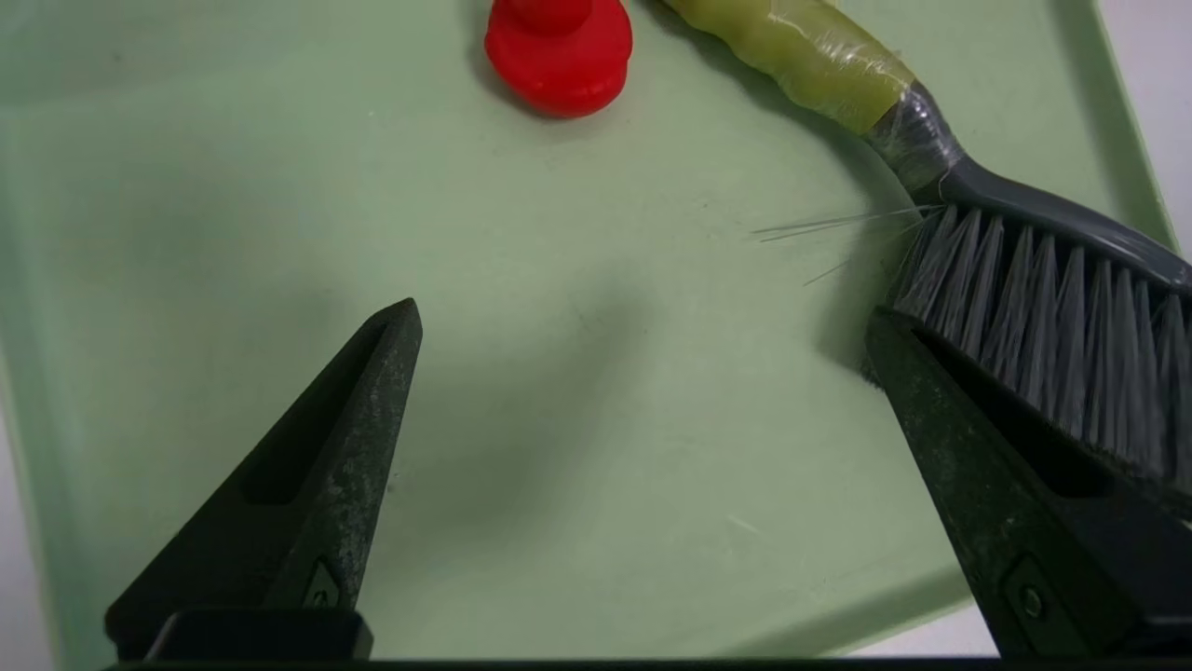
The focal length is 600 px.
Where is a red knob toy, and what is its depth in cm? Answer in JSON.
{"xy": [559, 50], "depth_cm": 18.2}
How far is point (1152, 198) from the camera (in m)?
0.224
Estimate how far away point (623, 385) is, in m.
0.197
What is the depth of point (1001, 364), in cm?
17.2
